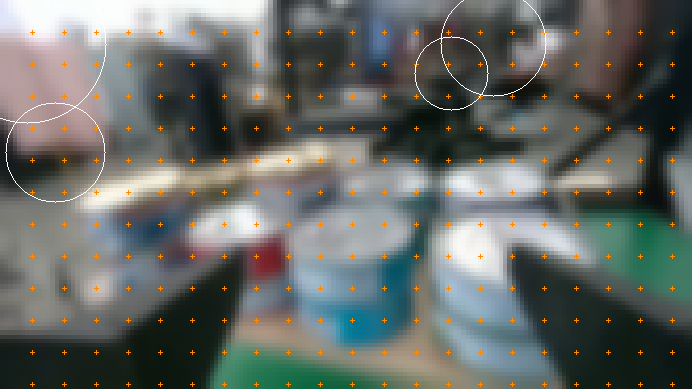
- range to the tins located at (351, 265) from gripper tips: 88 millimeters
